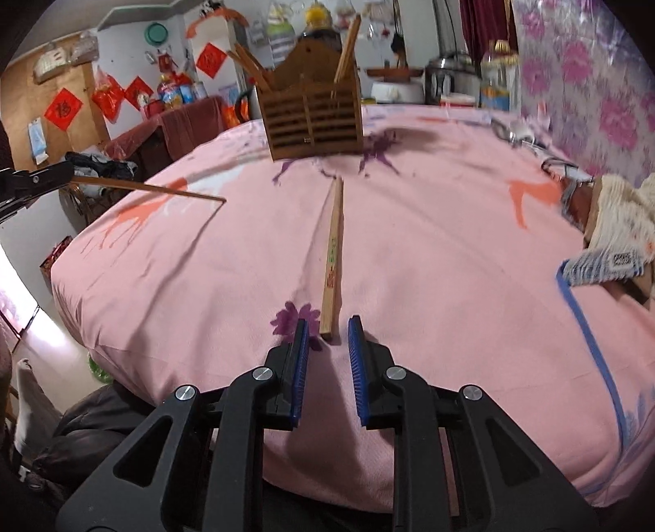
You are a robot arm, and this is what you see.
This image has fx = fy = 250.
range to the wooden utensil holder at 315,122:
32.2 cm
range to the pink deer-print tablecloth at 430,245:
16.6 cm
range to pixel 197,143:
167.2 cm
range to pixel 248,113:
102.6 cm
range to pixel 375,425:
6.5 cm
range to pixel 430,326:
11.9 cm
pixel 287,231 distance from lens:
20.9 cm
